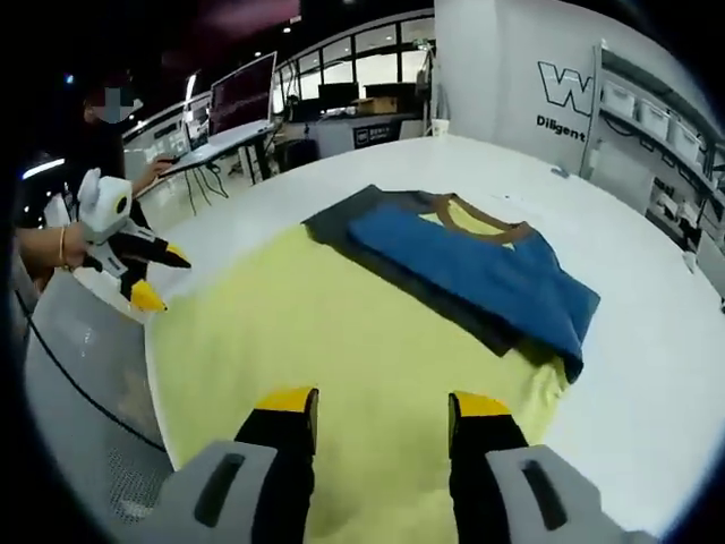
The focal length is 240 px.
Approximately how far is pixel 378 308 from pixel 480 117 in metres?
2.700

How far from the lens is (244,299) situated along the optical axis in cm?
22.5

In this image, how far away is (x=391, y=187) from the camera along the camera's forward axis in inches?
16.51

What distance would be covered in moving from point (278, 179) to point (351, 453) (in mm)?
590

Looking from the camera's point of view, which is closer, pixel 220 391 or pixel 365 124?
pixel 220 391

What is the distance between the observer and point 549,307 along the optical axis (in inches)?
6.97

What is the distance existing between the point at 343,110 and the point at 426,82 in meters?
1.013

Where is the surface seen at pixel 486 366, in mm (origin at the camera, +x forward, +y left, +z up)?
(158, -87, -65)

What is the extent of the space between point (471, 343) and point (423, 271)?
0.286ft

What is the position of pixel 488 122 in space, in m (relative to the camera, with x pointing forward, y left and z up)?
(1.889, -1.225, 1.652)

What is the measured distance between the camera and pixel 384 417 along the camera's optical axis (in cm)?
14.0

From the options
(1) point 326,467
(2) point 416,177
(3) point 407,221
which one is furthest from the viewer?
(2) point 416,177

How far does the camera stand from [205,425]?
12.9cm

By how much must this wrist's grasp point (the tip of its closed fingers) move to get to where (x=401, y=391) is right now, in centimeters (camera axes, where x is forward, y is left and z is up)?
(2.5, -0.9, -2.1)

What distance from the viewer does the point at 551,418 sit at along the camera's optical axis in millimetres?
119

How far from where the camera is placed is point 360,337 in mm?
188

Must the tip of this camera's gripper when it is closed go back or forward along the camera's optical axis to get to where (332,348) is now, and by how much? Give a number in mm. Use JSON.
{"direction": "forward", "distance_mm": 55}

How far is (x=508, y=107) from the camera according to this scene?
1.631 meters

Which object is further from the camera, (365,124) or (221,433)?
(365,124)

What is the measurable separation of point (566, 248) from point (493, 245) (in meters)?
0.142

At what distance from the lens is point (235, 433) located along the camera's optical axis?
0.419 ft

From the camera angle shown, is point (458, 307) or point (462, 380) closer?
point (462, 380)

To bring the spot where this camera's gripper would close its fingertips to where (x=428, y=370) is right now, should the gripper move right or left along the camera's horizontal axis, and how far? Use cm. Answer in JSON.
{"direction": "right", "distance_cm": 3.0}

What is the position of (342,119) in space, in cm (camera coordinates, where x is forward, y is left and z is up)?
(196.4, 28.5, 158.7)

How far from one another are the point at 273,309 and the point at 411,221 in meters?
0.198

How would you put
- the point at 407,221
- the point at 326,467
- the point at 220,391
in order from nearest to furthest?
the point at 326,467 → the point at 220,391 → the point at 407,221

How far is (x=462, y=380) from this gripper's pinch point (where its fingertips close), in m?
0.062
